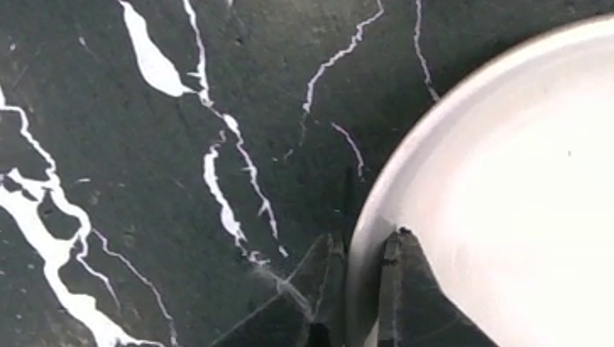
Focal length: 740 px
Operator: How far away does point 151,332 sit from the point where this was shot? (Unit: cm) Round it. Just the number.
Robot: 22
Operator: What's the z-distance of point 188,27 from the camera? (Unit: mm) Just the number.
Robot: 192
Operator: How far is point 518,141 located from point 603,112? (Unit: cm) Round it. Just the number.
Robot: 2
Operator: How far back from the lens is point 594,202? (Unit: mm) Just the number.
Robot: 173
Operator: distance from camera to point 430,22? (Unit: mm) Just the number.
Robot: 181
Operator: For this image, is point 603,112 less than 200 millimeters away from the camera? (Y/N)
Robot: Y
